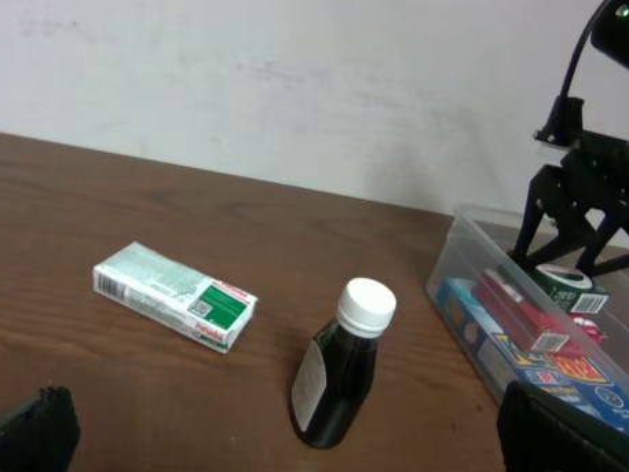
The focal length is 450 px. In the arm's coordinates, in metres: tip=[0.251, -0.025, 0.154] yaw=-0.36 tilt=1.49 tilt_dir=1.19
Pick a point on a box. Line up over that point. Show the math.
Box: pixel (189, 302)
Going straight down, the gripper lands: below the image
Gap right in the image ≈ -0.030 m
Gap up in the image ≈ 0.200 m
Image right, in the arm's axes = (cos(yaw), sin(yaw)) = (cos(-0.36), sin(-0.36)) = (0.936, -0.352)
Image up, in the arm's axes = (-sin(yaw), cos(yaw)) = (0.352, 0.936)
Move = gap right · image right + gap up · image up = -0.030 · (0.936, -0.352) + 0.200 · (0.352, 0.936) = (0.042, 0.198) m
Goal = tip + move = (0.251, -0.025) + (0.042, 0.198) = (0.293, 0.173) m
Length of the move = √(0.042² + 0.198²) = 0.202 m
Lined up before moving (within 0.02 m)? 0.202 ≥ 0.02, so no
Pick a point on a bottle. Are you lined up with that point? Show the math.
Bottle: pixel (336, 370)
Going straight down, the gripper lands: below the image
Gap right in the image ≈ 0.064 m
Gap up in the image ≈ 0.121 m
Image right, in the arm's axes = (cos(yaw), sin(yaw)) = (cos(-0.36), sin(-0.36)) = (0.936, -0.352)
Image up, in the arm's axes = (-sin(yaw), cos(yaw)) = (0.352, 0.936)
Move = gap right · image right + gap up · image up = 0.064 · (0.936, -0.352) + 0.121 · (0.352, 0.936) = (0.102, 0.091) m
Goal = tip + move = (0.251, -0.025) + (0.102, 0.091) = (0.353, 0.066) m
Length of the move = √(0.102² + 0.091²) = 0.137 m
Lined up (within 0.02 m)? 0.137 ≥ 0.02, so no
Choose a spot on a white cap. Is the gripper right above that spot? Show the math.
White cap: pixel (366, 303)
Going straight down, the gripper lands: below the image
Gap right in the image ≈ 0.067 m
Gap up in the image ≈ 0.129 m
Image right, in the arm's axes = (cos(yaw), sin(yaw)) = (cos(-0.36), sin(-0.36)) = (0.936, -0.352)
Image up, in the arm's axes = (-sin(yaw), cos(yaw)) = (0.352, 0.936)
Move = gap right · image right + gap up · image up = 0.067 · (0.936, -0.352) + 0.129 · (0.352, 0.936) = (0.108, 0.097) m
Goal = tip + move = (0.251, -0.025) + (0.108, 0.097) = (0.359, 0.072) m
Length of the move = √(0.108² + 0.097²) = 0.145 m
Lined up (within 0.02 m)? 0.145 ≥ 0.02, so no
